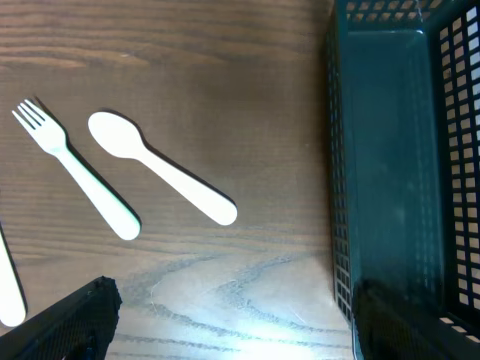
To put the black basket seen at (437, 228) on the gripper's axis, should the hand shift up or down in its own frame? down
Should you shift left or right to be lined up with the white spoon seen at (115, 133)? left
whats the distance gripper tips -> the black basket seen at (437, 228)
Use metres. 0.277 meters
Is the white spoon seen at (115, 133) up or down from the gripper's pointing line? down
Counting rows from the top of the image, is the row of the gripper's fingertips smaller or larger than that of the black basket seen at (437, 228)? larger
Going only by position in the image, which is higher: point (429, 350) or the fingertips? the fingertips
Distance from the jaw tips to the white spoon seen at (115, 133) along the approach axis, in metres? 0.220 meters
